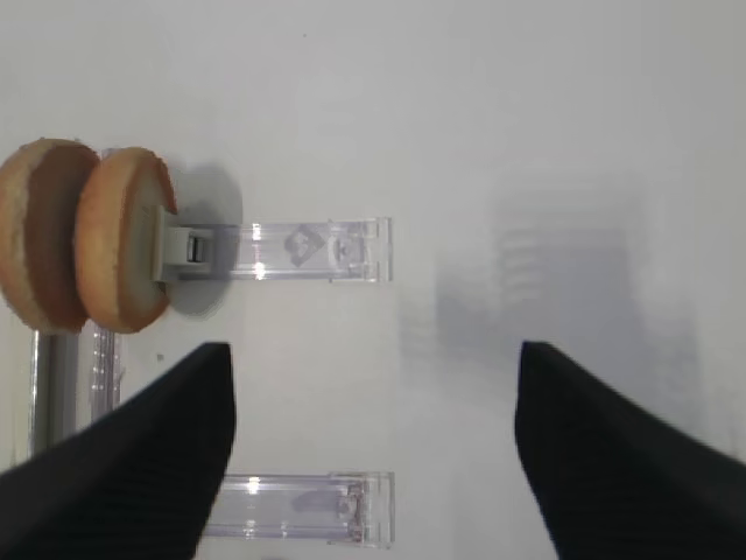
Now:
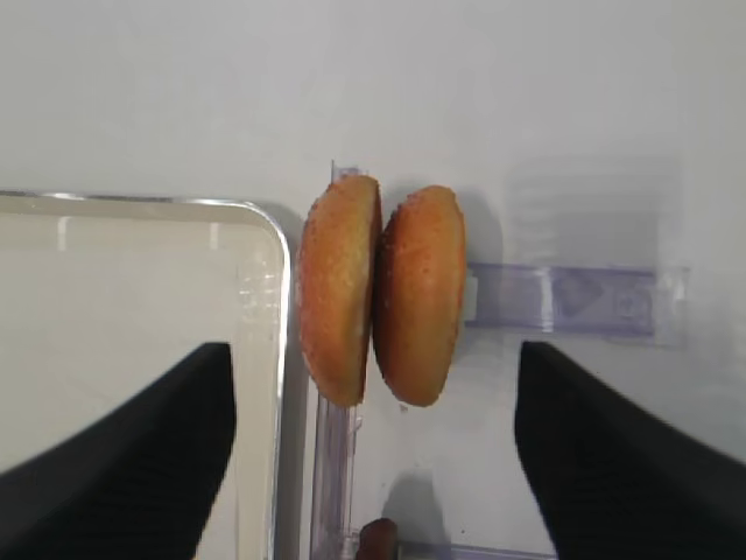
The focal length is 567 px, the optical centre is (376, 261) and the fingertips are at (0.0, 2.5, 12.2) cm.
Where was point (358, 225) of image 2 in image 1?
[20, 169]
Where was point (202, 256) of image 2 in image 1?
out of view
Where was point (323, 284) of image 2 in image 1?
out of view
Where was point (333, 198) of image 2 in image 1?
[15, 153]
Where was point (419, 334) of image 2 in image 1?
[87, 260]
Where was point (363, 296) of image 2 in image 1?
[21, 226]
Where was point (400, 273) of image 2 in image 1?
[78, 214]
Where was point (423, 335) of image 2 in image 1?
[91, 261]
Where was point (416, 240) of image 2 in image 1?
[91, 186]
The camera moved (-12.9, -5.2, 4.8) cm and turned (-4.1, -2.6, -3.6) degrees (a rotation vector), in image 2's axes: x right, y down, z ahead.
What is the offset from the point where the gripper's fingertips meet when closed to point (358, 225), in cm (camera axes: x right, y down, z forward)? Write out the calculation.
Match in image 1: (20, 169)
Lens distortion: small
Corrected for the turn = (20, 169) rotated by (4.1, 2.6, 3.6) degrees = (57, 109)
Disparity in x = 57 − 358 = -301 px
Pixels from centre = 57 − 376 = -319 px
Depth = (focal length × move right − pixels from centre × move ahead) ÷ disparity = (567 × (-12.9) − (-319) × 4.8) ÷ (-301) = (-7314.3 − (-1531.2)) ÷ (-301) = -5783.1 ÷ (-301) = 19.2 cm
Right of the camera = (x − centre x) × depth ÷ focal length = (358 − 376) × 19.2 ÷ 567 = -0.6 cm
Down from the camera = (y − centre y) × depth ÷ focal length = (225 − 261) × 19.2 ÷ 567 = -1.2 cm
From the fingertips = (right, down, depth) − fingertips = (-0.6, -1.2, 19.2) − (0.0, 2.5, 12.2) = (-0.6, -3.7, 7.0) cm
Between the fingers? no
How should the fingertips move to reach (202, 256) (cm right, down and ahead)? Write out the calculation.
Match in image 1: out of view, so can't triangulate
Depth by eye ≈ 31.3 cm
Right of the camera = (x − centre x) × depth ÷ focal length = (202 − 376) × 31.3 ÷ 567 = -9.6 cm
Down from the camera = (y − centre y) × depth ÷ focal length = (256 − 261) × 31.3 ÷ 567 = -0.3 cm
From the fingertips = (right, down, depth) − fingertips = (-9.6, -0.3, 31.3) − (0.0, 2.5, 12.2) = (-9.6, -2.8, 19.1) cm
Between the fingers? no
